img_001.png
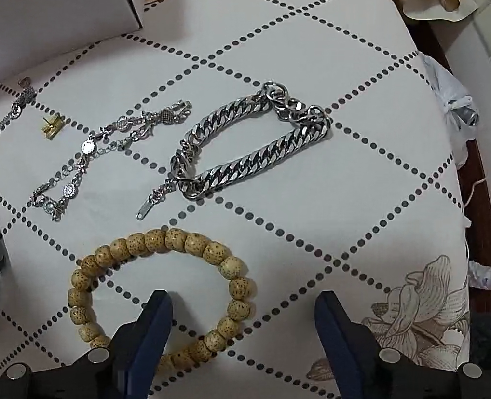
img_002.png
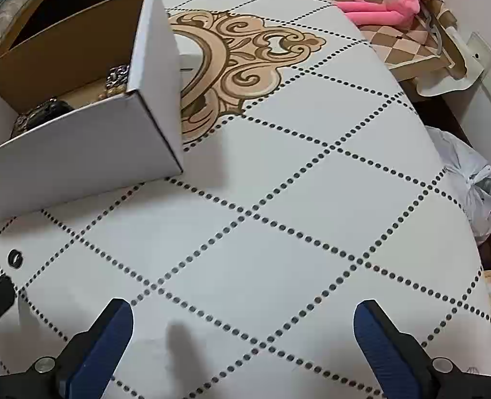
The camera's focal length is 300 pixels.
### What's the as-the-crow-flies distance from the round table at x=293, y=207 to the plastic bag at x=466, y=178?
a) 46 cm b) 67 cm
a

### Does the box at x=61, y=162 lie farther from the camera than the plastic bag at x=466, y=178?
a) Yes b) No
b

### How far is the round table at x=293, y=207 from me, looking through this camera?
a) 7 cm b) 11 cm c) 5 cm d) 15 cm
d

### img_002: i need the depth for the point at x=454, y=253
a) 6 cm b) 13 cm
b

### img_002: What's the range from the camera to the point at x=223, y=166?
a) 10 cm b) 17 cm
b

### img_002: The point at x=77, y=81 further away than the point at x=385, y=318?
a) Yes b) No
a

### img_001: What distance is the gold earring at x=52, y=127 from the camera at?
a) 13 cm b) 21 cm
a

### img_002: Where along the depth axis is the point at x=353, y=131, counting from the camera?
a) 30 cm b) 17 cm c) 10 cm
b

